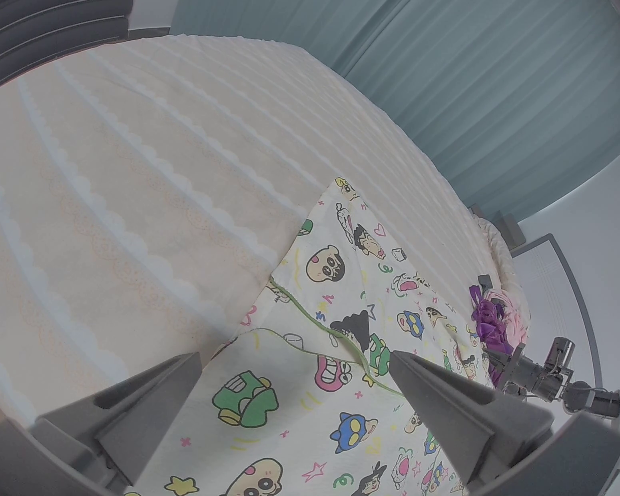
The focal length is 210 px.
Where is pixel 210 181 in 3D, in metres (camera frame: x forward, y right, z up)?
(0.199, -0.104, 0.071)

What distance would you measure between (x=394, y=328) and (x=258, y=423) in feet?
0.624

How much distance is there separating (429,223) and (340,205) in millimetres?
364

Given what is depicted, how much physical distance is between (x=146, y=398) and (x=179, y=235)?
0.141 metres

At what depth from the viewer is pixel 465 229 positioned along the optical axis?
0.809m

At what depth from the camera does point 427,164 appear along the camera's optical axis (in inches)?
36.00

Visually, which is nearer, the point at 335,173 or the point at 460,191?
the point at 335,173

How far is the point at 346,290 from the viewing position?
0.218 metres

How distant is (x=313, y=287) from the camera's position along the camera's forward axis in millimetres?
204

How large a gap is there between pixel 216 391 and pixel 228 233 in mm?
133

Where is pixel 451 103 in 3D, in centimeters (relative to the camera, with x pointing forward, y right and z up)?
(98.8, 88.0, 89.0)

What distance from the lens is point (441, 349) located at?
28.4 centimetres

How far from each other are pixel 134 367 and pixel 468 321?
60.8 centimetres

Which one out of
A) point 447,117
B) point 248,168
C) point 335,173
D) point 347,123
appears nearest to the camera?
point 248,168

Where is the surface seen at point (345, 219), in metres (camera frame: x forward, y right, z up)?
(0.273, 0.047, 0.038)

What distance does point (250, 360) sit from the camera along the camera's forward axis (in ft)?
0.448

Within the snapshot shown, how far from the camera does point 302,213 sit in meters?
0.253

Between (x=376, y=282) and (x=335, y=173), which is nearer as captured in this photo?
(x=376, y=282)

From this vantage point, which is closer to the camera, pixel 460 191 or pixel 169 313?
pixel 169 313

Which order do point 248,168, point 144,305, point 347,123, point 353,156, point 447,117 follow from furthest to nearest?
point 447,117, point 347,123, point 353,156, point 248,168, point 144,305

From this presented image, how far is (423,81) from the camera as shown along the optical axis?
96.8cm

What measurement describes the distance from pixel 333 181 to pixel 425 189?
1.665ft

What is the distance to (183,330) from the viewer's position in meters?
0.128
